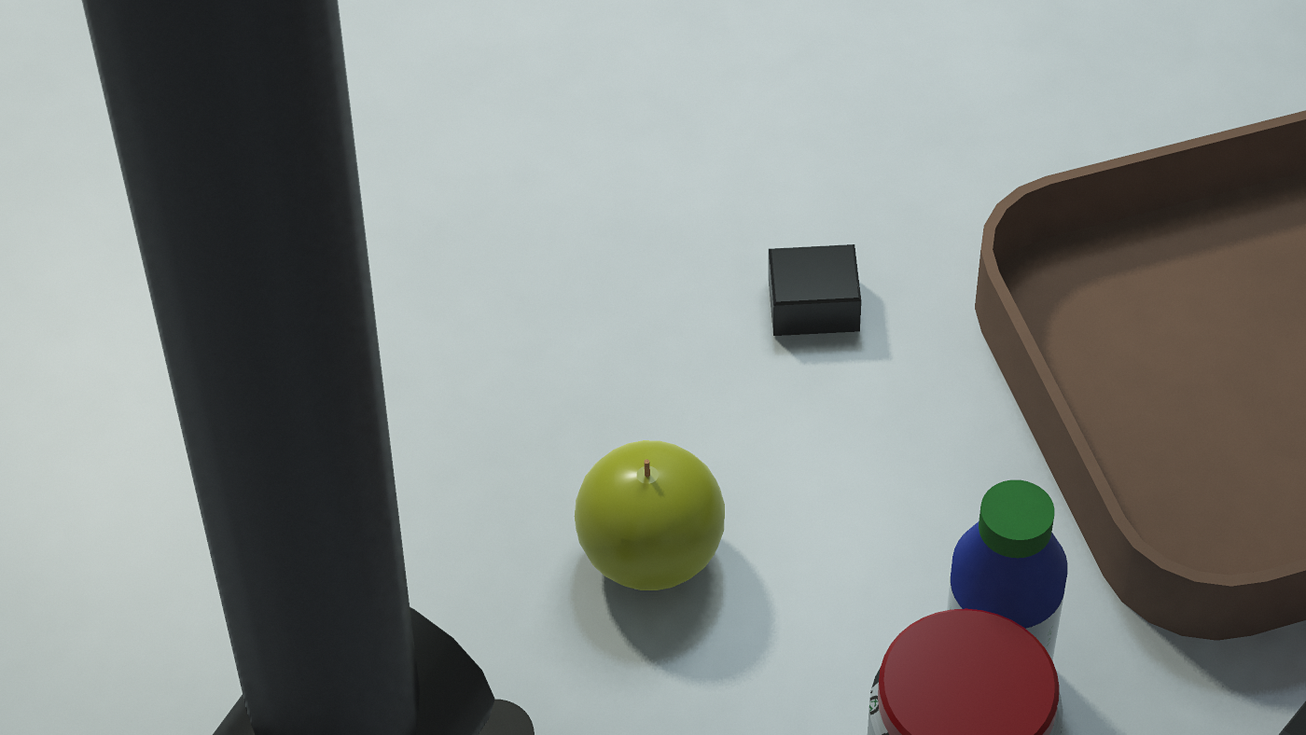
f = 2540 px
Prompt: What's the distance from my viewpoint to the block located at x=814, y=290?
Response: 1.25 meters

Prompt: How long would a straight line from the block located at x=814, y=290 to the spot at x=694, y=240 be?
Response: 0.09 meters

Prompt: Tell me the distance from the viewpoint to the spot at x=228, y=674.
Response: 1.15 meters

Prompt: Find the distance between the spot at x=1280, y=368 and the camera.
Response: 1.24 meters

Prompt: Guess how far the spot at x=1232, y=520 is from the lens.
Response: 1.18 meters

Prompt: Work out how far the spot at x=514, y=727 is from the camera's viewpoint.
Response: 1.10 meters

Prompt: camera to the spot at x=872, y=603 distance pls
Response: 1.17 meters

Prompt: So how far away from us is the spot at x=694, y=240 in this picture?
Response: 1.31 meters

